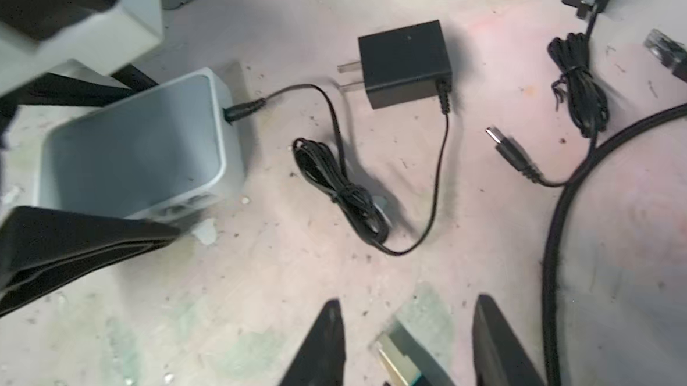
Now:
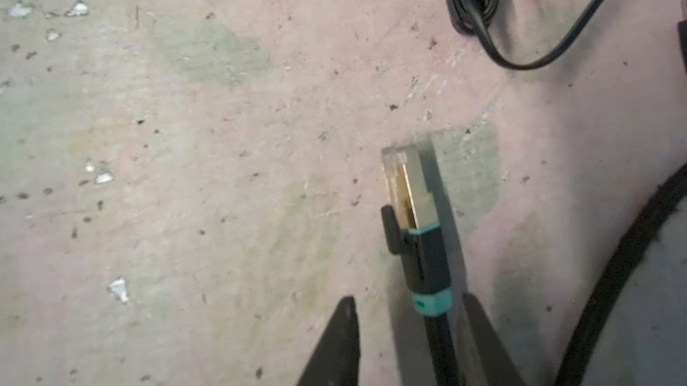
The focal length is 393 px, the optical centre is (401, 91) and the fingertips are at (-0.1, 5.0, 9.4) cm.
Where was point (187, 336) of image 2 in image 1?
out of view
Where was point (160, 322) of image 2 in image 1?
out of view
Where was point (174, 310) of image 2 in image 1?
out of view
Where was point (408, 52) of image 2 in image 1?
[357, 273]
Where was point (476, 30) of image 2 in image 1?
[378, 246]
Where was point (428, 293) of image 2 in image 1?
out of view
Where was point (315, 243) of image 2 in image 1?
out of view
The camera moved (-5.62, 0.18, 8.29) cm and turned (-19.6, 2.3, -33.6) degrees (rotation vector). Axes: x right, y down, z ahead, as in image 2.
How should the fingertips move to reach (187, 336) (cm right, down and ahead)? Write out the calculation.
Same point in image 1: out of view, so can't triangulate
Estimated depth ≈ 11.2 cm
Right of the camera ≈ -6.2 cm
Down from the camera ≈ 6.5 cm
Offset = (right, down, depth) - fingertips = (-6.2, 6.5, 11.2) - (-0.1, 5.0, 9.4) = (-6.1, 1.5, 1.8) cm
Between the fingers? no
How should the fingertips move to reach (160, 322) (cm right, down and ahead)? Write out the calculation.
Same point in image 1: out of view, so can't triangulate
Estimated depth ≈ 11.1 cm
Right of the camera ≈ -6.9 cm
Down from the camera ≈ 6.1 cm
Offset = (right, down, depth) - fingertips = (-6.9, 6.1, 11.1) - (-0.1, 5.0, 9.4) = (-6.8, 1.1, 1.7) cm
Between the fingers? no
